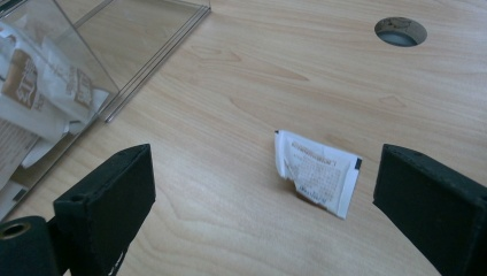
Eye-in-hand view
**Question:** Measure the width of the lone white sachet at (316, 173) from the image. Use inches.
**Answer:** 2.3

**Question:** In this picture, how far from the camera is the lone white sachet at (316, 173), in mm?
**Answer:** 177

